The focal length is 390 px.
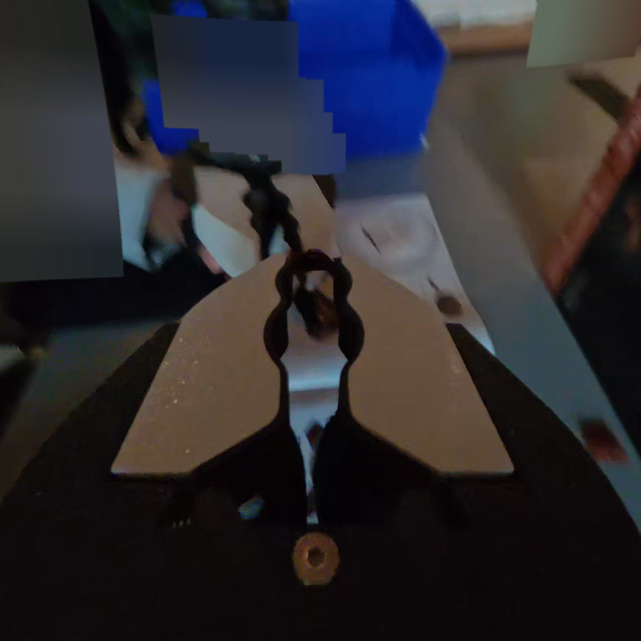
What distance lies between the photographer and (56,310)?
1.003 ft

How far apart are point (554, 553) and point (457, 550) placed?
0.015 metres

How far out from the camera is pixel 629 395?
0.228 metres

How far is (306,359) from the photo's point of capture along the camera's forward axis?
0.277 meters

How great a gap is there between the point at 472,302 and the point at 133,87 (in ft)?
3.102

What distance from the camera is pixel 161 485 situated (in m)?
0.064

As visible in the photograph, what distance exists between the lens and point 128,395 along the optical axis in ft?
0.252

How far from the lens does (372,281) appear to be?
10.9cm

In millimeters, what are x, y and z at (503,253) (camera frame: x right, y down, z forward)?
(155, -58, 328)

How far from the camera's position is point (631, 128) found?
0.202m

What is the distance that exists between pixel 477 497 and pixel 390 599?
22mm

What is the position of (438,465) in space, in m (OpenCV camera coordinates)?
(0.019, 0.023, 0.066)

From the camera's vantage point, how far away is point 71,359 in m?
0.291

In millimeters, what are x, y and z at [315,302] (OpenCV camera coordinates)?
(-3, -14, 283)

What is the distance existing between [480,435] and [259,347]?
0.047m

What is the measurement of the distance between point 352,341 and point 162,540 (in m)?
0.058

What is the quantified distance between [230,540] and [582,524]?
0.050m

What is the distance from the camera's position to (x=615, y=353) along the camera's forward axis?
0.769 ft
